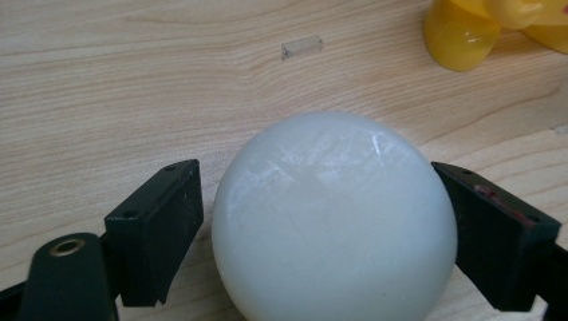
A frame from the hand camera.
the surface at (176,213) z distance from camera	75 mm
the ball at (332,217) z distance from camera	63 mm
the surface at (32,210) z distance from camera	106 mm
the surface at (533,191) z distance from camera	116 mm
